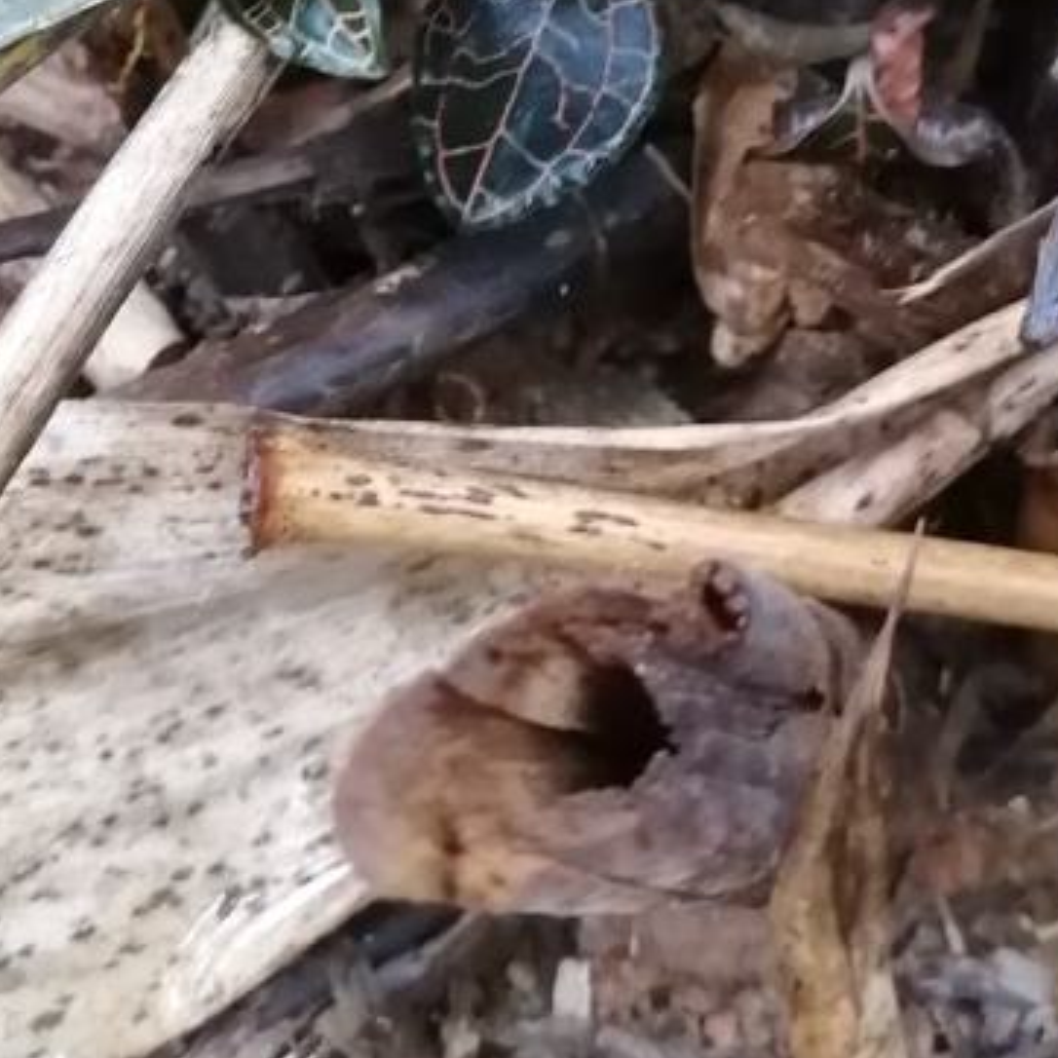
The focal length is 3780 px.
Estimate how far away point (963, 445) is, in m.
0.25
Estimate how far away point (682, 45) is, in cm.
25.9
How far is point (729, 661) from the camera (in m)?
0.21
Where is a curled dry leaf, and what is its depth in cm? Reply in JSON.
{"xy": [597, 755], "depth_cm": 21.8}
